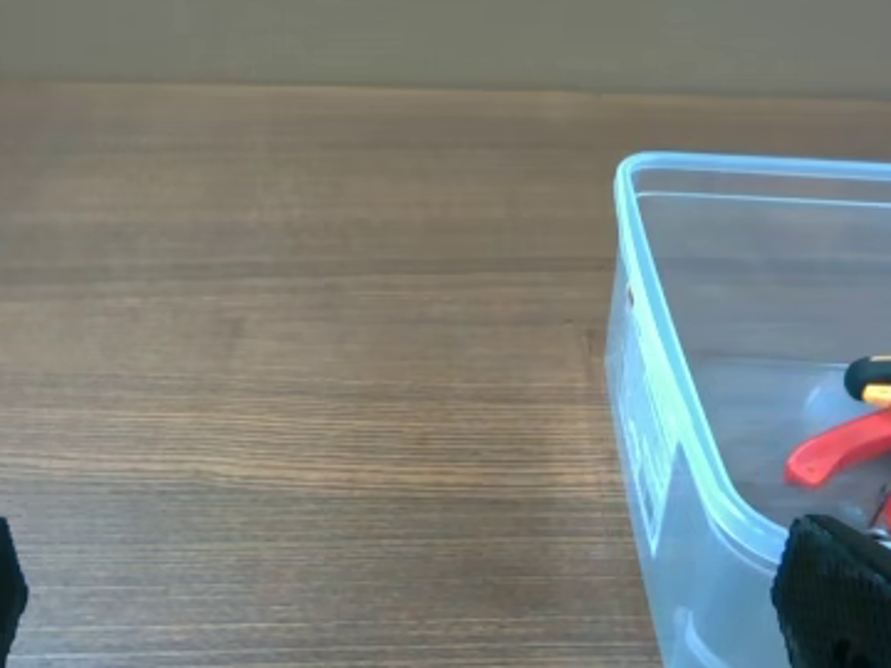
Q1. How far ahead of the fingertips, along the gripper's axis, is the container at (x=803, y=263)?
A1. The approach depth from the fingertips to the container at (x=803, y=263) is about 22.7 cm.

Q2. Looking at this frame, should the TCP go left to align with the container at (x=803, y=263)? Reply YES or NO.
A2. NO

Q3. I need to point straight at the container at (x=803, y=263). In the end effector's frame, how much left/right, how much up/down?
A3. In the end effector's frame, pointing the fingers straight at the container at (x=803, y=263) calls for a shift of 16.3 cm to the right and 7.1 cm down.

